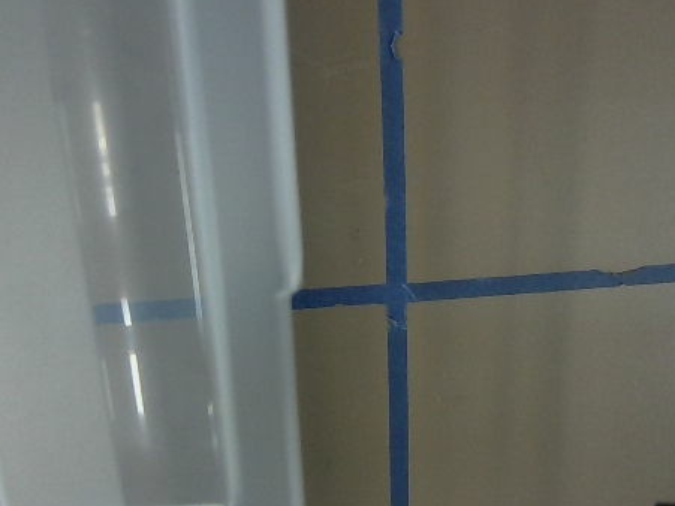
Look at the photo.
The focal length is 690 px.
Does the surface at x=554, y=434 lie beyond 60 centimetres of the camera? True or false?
False.
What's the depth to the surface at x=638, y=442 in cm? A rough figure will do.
About 37 centimetres.
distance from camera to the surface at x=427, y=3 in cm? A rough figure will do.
About 29 centimetres.
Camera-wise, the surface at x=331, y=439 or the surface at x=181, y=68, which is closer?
The surface at x=181, y=68.
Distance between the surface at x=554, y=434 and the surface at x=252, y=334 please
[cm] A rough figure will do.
About 17 centimetres.
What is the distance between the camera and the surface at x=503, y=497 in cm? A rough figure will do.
About 38 centimetres.
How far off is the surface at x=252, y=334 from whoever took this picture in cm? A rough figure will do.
About 33 centimetres.
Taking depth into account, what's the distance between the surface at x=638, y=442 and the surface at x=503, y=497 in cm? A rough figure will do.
About 8 centimetres.
